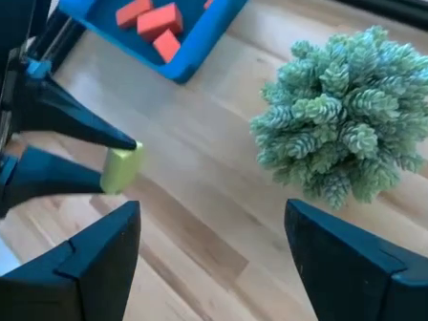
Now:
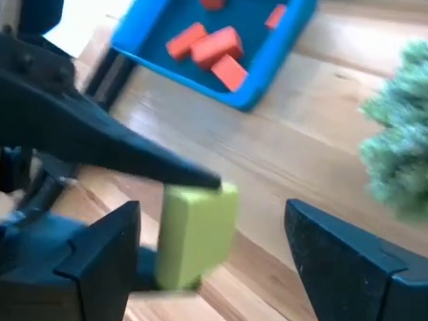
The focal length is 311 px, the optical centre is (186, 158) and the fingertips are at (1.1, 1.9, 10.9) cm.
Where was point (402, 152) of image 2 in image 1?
[274, 127]
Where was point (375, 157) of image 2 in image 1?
[259, 130]
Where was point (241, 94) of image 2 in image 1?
[173, 67]
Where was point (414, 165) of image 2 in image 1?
[283, 138]
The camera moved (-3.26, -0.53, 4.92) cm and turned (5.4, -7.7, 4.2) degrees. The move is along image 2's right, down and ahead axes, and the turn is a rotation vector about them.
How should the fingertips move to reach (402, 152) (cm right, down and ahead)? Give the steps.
In image 1: (274, 127)
Lens distortion: small
Without the rotation = (274, 127) rotated by (-5.4, 7.7, -4.2) degrees = (319, 147)
Shift in x = 319 - 402 = -83 px
Pixels from centre = 319 - 186 = 133 px
Depth = (focal length × move right - pixels from centre × move ahead) / shift = (311 × (-3.26) - 133 × 4.92) / (-83) = (-1013.86 - 654.36) / (-83) = -1668.22 / (-83) = 20.1 cm
Right of the camera ≈ 14.2 cm
Down from the camera ≈ -0.4 cm
From the fingertips = (right, down, depth) - fingertips = (14.2, -0.4, 20.1) - (1.1, 1.9, 10.9) = (13.1, -2.3, 9.2) cm
If I closed now, would that point be between the fingertips? no
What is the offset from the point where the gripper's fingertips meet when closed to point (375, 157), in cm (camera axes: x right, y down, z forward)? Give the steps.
In image 1: (259, 130)
Lens distortion: small
Without the rotation = (259, 130) rotated by (-5.4, 7.7, -4.2) degrees = (303, 152)
Shift in x = 303 - 375 = -72 px
Pixels from centre = 303 - 186 = 117 px
Depth = (focal length × move right - pixels from centre × move ahead) / shift = (311 × (-3.26) - 117 × 4.92) / (-72) = (-1013.86 - 575.64) / (-72) = -1589.5 / (-72) = 22.1 cm
Right of the camera ≈ 13.6 cm
Down from the camera ≈ -0.1 cm
From the fingertips = (right, down, depth) - fingertips = (13.6, -0.1, 22.1) - (1.1, 1.9, 10.9) = (12.5, -2.0, 11.2) cm
If I closed now, would that point be between the fingertips? no
